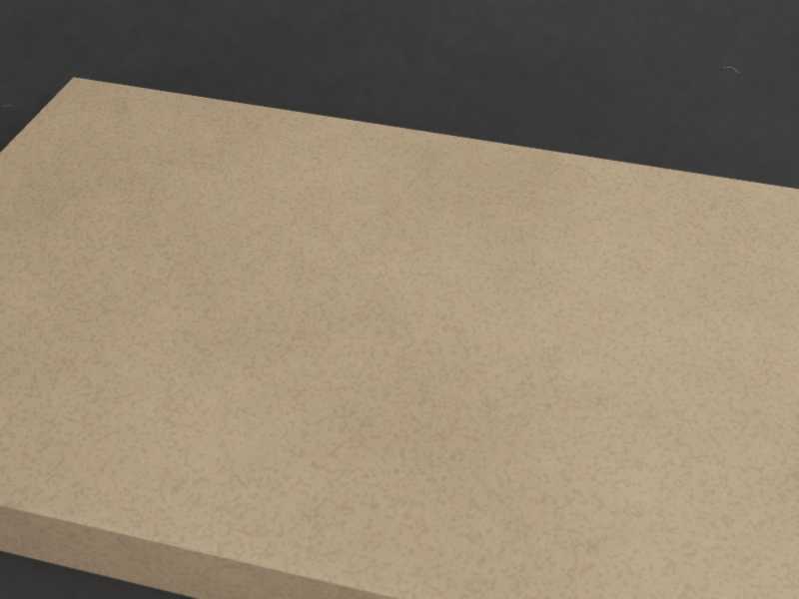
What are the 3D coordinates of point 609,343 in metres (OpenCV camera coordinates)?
(0.046, 0.010, 0.193)

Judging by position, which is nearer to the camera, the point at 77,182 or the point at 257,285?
the point at 257,285

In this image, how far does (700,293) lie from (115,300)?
133mm

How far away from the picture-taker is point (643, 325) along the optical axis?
0.197 meters

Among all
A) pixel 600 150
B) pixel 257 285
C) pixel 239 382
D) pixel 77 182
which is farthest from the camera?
pixel 600 150

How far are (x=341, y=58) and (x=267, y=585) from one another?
0.688ft

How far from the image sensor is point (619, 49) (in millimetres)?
327

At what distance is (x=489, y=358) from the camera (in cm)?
18.9

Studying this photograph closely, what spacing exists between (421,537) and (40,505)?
0.069 metres

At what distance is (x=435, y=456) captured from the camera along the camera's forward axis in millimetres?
171

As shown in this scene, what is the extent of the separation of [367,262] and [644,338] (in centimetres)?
6.6

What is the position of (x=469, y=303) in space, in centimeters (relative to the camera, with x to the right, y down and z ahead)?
(1.6, 0.1, 20.1)

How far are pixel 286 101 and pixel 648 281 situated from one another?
0.144 meters

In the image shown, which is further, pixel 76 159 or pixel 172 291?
pixel 76 159

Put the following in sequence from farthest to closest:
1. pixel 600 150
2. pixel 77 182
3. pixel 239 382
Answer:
1. pixel 600 150
2. pixel 77 182
3. pixel 239 382

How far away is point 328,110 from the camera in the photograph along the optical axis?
0.293 meters

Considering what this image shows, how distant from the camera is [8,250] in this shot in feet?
0.688

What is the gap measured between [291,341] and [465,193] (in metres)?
0.067

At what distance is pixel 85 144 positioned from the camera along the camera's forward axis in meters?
0.241

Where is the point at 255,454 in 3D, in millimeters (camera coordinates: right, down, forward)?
(-28, 30, 170)

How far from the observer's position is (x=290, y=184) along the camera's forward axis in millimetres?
231

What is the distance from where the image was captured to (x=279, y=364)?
0.186 m

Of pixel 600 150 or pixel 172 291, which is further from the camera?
pixel 600 150
